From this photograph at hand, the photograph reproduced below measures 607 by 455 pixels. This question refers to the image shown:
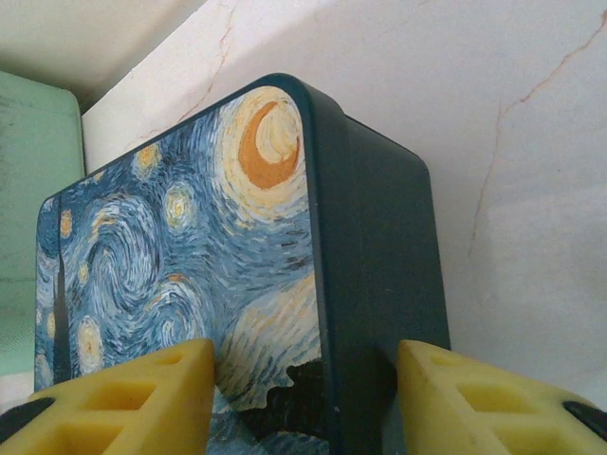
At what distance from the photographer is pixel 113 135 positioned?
0.308 metres

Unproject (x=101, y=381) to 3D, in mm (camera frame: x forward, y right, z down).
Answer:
(71, -38, 29)

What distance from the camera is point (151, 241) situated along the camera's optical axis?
11.6cm

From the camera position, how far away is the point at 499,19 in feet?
0.415

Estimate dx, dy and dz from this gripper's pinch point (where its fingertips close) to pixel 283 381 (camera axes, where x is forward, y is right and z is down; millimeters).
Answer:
(-14, -5, 0)

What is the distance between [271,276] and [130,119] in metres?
0.261

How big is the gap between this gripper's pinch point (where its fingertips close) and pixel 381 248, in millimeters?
34

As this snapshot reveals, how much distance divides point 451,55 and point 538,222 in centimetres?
6.8

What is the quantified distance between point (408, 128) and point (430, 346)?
8.9cm

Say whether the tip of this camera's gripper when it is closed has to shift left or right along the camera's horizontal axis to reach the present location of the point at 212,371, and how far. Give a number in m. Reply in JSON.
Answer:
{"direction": "left", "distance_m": 0.023}

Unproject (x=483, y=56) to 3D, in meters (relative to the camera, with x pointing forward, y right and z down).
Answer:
(0.129, 0.063, -0.060)

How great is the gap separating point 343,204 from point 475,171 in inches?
2.74

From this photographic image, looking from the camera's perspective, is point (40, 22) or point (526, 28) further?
point (40, 22)

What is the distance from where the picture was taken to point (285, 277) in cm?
8.1

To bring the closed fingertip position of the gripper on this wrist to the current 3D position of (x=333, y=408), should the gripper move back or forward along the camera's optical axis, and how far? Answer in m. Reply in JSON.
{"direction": "back", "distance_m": 0.022}

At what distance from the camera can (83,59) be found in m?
0.338

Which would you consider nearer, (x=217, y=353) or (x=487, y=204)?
(x=217, y=353)

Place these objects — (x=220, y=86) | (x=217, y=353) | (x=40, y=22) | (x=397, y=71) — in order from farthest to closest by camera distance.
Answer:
(x=40, y=22) > (x=220, y=86) > (x=397, y=71) > (x=217, y=353)

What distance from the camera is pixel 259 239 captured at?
87 mm

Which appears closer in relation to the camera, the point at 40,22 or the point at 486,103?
the point at 486,103

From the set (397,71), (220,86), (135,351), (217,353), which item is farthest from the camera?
(220,86)

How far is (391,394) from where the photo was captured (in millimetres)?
86

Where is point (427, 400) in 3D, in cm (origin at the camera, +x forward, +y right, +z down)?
(7.2, 2.4, 3.4)

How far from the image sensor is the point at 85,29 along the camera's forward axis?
30.9cm

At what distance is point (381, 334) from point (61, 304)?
140 mm

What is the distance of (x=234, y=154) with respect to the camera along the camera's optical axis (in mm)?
93

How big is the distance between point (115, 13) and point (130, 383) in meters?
0.323
